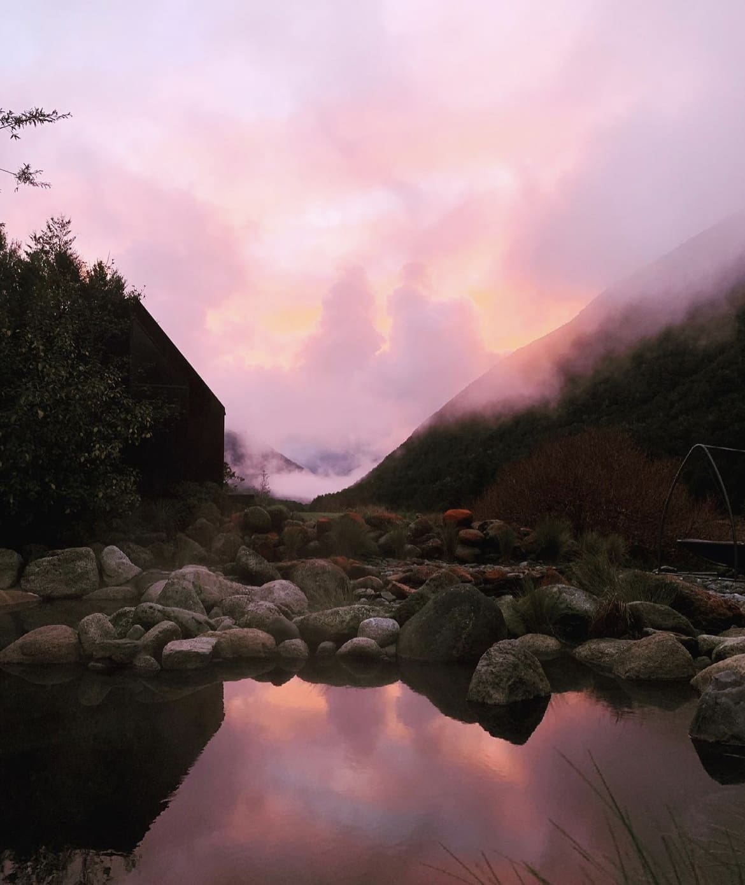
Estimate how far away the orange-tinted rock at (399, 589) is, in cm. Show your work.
Edges: (388, 582), (413, 593)
Actual size ≈ 35.5 cm
Apparent size = √((413 − 388)² + (593 − 582)²) = 27 px
Focal length ≈ 740 px
Distance from the camera = focal length × actual size ÷ apparent size = 740 × 35.5 ÷ 27 = 973.0 cm
